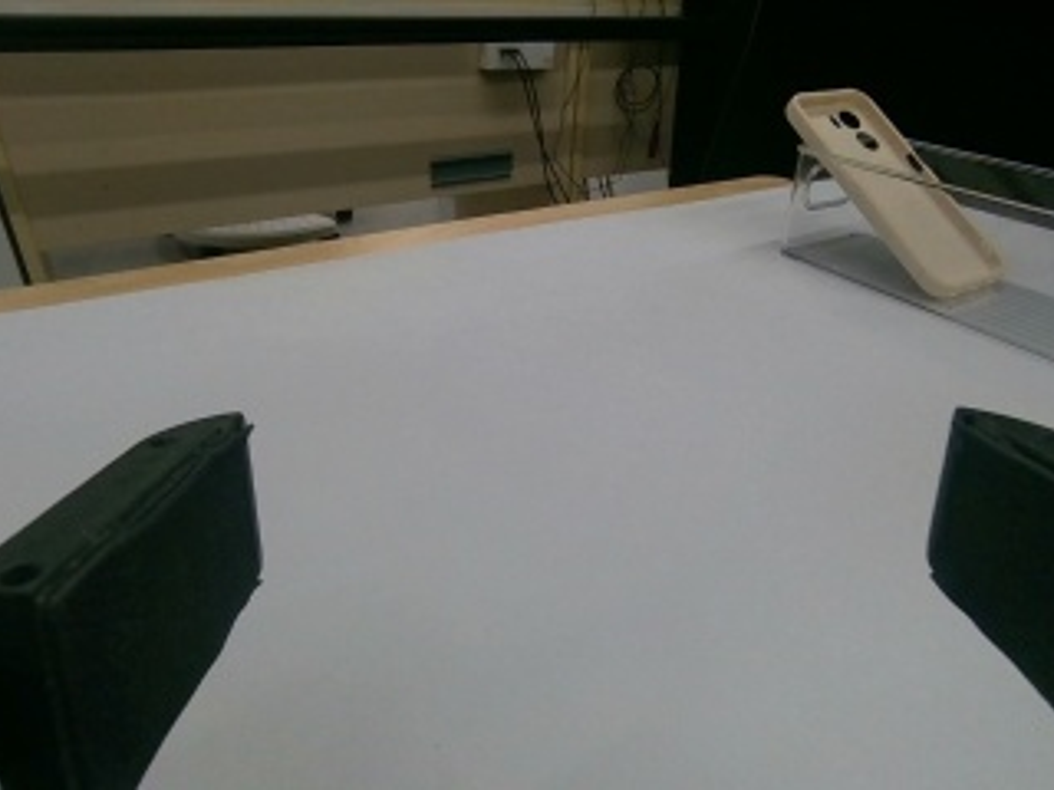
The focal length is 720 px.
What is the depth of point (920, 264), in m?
0.432
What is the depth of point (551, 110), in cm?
165.9
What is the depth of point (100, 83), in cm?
120.6
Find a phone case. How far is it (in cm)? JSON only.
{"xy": [940, 248], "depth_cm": 45.0}
